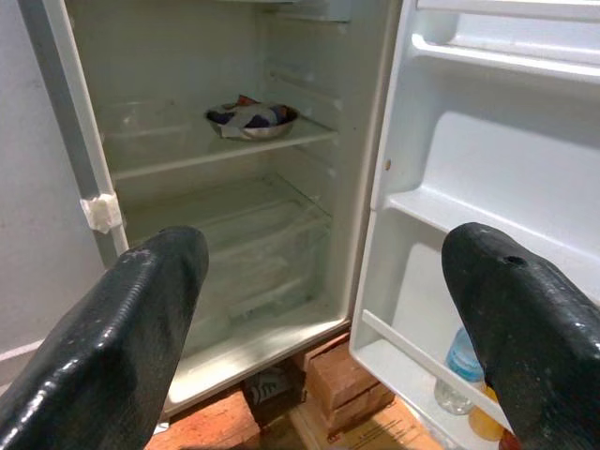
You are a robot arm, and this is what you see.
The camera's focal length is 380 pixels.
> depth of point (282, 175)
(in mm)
876
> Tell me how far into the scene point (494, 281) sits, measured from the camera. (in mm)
78
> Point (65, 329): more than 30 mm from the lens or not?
yep
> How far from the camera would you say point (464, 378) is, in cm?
52.9
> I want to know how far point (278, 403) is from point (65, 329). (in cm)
94.8
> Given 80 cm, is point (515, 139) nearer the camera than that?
yep
